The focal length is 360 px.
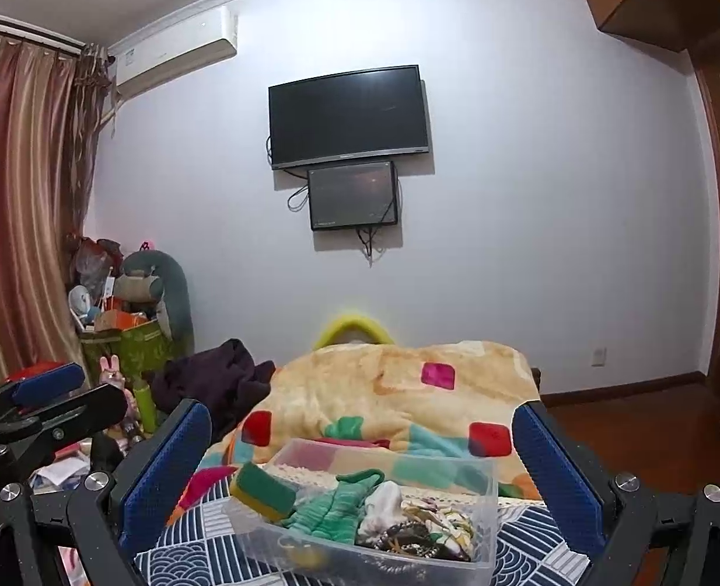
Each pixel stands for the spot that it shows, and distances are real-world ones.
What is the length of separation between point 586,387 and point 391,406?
145.3cm

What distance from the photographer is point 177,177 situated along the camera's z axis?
1.76 m

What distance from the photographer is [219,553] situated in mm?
297

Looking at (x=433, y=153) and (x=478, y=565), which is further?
(x=433, y=153)

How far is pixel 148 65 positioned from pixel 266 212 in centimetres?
123.6

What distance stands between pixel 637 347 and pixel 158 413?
7.368 feet

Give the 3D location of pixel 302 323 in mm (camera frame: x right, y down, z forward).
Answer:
(-287, 153, 1785)

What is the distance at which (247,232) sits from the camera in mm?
1748

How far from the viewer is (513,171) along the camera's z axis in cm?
150.0

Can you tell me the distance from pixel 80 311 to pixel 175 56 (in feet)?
4.97

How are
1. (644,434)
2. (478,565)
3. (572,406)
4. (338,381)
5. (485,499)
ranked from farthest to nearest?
(572,406) > (644,434) > (338,381) > (485,499) > (478,565)

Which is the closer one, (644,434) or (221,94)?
(644,434)

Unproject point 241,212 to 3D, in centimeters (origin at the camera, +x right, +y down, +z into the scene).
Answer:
(-59.7, -41.1, 173.4)

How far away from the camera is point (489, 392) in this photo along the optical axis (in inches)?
31.74

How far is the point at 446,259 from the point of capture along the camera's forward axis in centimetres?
162.2

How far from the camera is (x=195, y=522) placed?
346 millimetres

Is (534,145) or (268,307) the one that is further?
(268,307)

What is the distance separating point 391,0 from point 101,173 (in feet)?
6.71

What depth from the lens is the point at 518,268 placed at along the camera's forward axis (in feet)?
5.17

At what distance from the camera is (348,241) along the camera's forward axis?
1.68 metres

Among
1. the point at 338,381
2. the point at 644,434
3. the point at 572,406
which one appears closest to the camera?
the point at 338,381

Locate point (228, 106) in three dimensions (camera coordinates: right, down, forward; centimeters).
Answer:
(-69.7, -99.9, 165.0)

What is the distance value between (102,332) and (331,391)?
1.29 metres
